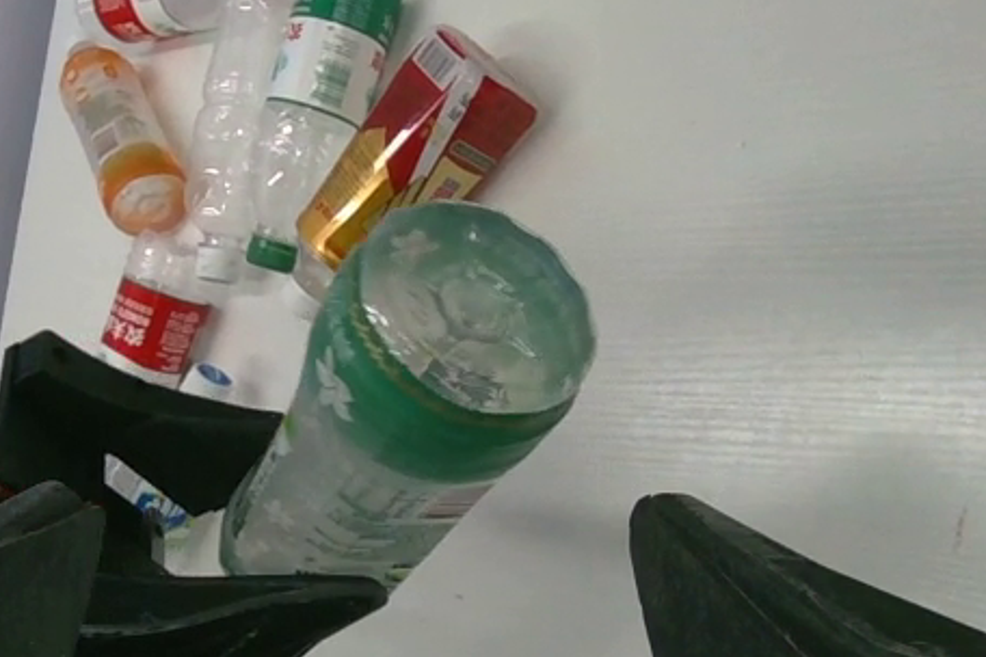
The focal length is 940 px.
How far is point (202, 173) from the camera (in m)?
0.626
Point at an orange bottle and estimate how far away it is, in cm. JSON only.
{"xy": [100, 89], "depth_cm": 73.3}
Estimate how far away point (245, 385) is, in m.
0.644
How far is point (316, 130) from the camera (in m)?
0.570
